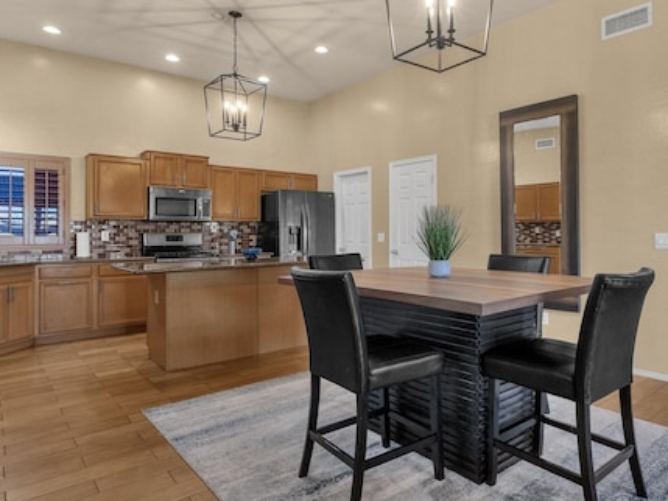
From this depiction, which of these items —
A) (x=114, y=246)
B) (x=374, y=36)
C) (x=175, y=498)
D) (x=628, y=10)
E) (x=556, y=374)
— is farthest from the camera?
(x=114, y=246)

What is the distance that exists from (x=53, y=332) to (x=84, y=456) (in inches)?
119

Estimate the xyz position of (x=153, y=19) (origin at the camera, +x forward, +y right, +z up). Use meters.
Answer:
(4.58, -1.69, 2.20)

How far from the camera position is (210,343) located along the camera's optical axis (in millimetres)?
4167

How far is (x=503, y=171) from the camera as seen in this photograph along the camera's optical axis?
4.27 m

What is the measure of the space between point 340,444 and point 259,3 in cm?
368

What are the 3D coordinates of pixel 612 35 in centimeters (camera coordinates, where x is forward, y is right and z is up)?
(342, 222, 172)

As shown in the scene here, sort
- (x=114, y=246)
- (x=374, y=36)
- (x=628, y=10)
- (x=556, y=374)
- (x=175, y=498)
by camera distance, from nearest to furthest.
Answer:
(x=556, y=374)
(x=175, y=498)
(x=628, y=10)
(x=374, y=36)
(x=114, y=246)

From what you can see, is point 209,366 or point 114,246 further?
point 114,246

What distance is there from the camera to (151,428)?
9.42ft

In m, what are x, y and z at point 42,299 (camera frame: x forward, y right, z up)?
(5.08, -2.87, -0.48)

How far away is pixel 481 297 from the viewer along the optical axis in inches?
67.3

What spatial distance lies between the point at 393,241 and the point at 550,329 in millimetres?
2257

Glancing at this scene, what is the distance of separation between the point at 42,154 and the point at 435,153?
14.1ft

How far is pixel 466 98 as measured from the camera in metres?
4.66

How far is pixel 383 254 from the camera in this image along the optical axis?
5964mm

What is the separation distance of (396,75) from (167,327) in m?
3.82

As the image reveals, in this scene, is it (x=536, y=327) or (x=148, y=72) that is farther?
(x=148, y=72)

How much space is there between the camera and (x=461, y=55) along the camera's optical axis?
4661 millimetres

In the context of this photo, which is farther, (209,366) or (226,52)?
(226,52)

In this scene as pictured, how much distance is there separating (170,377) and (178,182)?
2.88m

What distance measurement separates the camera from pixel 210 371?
398cm

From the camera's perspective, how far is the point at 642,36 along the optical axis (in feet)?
10.7
